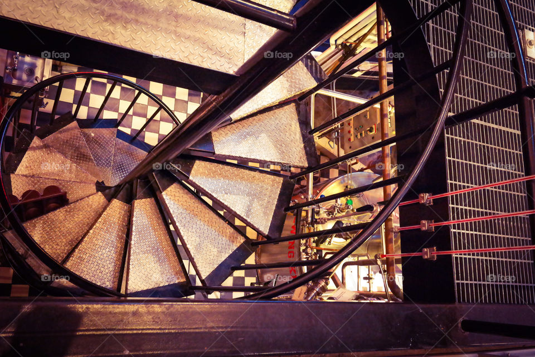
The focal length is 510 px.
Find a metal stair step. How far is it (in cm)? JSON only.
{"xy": [267, 138], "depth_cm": 293.6}
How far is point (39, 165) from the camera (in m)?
3.536
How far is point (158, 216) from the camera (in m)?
3.094
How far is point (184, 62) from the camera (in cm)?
199.1
